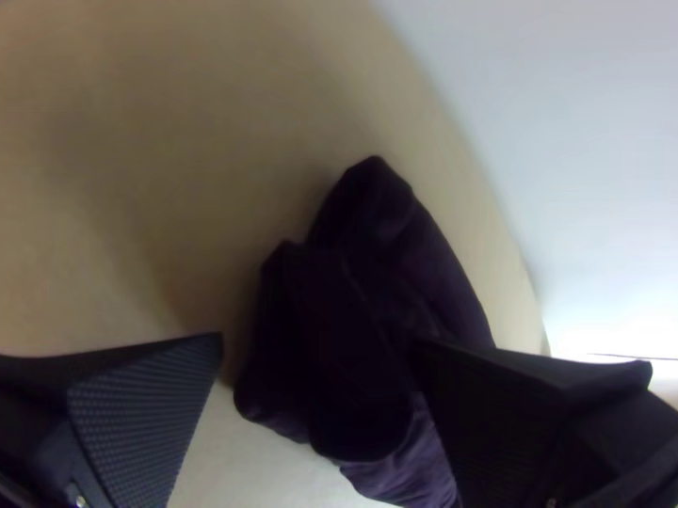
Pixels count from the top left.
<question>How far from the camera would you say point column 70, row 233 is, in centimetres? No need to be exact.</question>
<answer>About 9 centimetres</answer>
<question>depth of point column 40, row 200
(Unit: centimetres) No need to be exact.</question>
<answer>About 8 centimetres</answer>
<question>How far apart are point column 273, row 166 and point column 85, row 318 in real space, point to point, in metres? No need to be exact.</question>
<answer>About 0.11 metres</answer>
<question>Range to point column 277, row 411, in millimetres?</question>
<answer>About 116 millimetres</answer>
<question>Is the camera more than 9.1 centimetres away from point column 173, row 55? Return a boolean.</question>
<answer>True</answer>
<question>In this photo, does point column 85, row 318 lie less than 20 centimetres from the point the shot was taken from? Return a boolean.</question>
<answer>True</answer>
